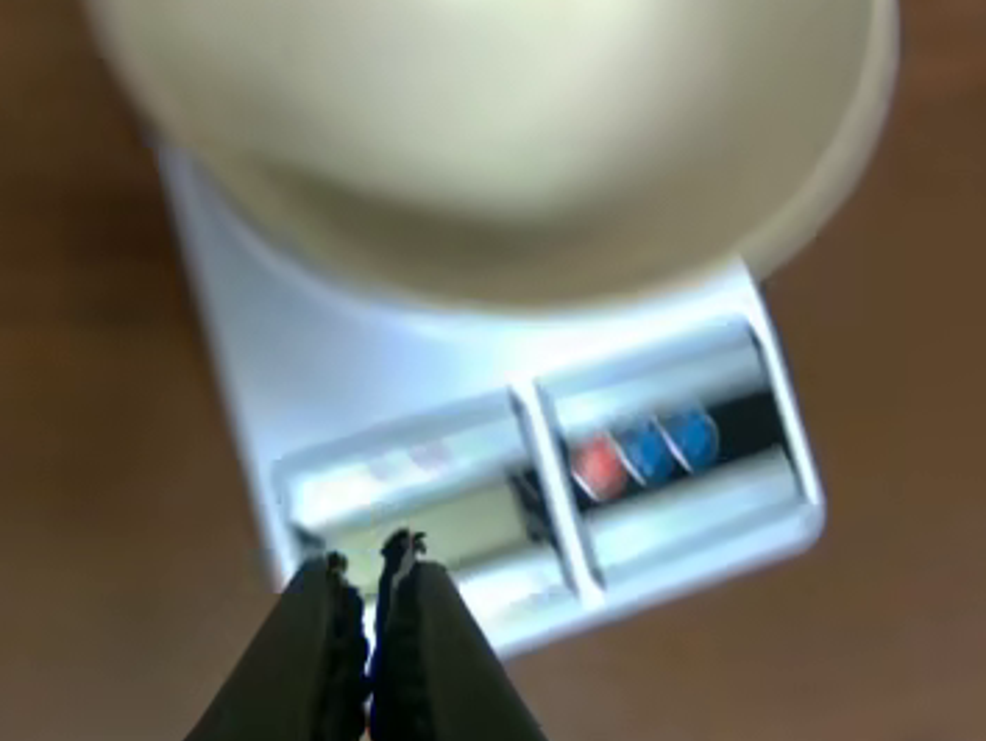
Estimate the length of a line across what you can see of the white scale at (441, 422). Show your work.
Physical size ≈ 17.0 cm
Edge pixels: (222, 378), (822, 500)
Size in the image = √((822 − 222)² + (500 − 378)²) = 612 px
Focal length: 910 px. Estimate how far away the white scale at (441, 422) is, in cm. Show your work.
Depth = focal length × physical size / size in the image = 910 × 17.0 / 612 = 25.3 cm
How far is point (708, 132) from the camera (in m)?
0.222
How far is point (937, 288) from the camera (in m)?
0.292
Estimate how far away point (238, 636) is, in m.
0.235
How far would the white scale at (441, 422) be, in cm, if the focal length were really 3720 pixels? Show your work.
Depth = focal length × physical size / size in the image = 3720 × 17.0 / 612 = 103.3 cm
